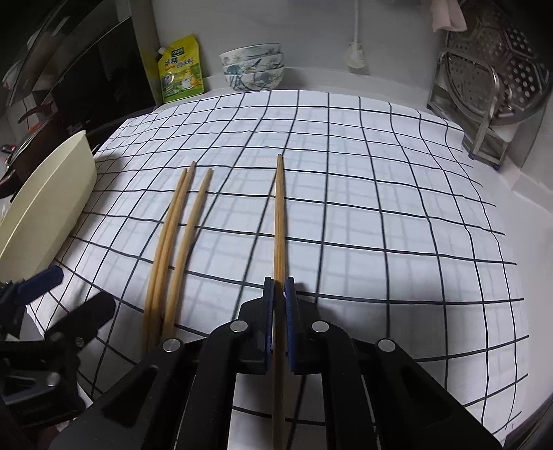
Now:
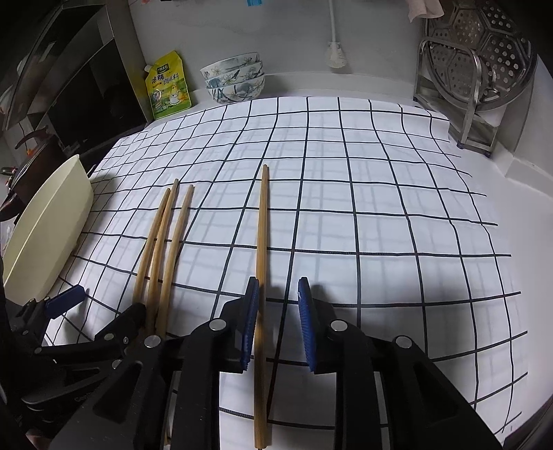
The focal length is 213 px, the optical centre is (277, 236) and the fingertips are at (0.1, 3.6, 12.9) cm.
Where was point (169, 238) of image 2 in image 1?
[183, 222]
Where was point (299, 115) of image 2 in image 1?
[320, 109]
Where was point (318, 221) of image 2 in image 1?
[345, 216]
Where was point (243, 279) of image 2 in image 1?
[268, 270]
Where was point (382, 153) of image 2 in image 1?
[402, 156]
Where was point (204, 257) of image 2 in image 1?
[225, 244]
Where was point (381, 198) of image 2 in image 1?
[403, 199]
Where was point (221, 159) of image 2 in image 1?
[240, 145]
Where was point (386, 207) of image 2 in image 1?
[409, 207]
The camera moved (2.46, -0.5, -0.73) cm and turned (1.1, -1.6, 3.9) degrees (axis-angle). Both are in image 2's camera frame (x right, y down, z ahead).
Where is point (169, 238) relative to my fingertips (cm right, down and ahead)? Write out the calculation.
In image 1: (183, 222)
Lens distortion: too large to triangulate
Depth by eye ≈ 17.3 cm
Right of the camera ≈ -9.7 cm
Down from the camera ≈ 0.2 cm
Offset = (right, down, depth) − fingertips = (-9.7, 0.2, 17.3) − (0.1, 3.6, 12.9) = (-9.8, -3.4, 4.4) cm
Between the fingers? no
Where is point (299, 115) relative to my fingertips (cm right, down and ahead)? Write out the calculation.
In image 1: (320, 109)
Lens distortion: too large to triangulate
Depth by eye ≈ 27.5 cm
Right of the camera ≈ 3.2 cm
Down from the camera ≈ -17.7 cm
Offset = (right, down, depth) − fingertips = (3.2, -17.7, 27.5) − (0.1, 3.6, 12.9) = (3.1, -21.3, 14.6) cm
Between the fingers? no
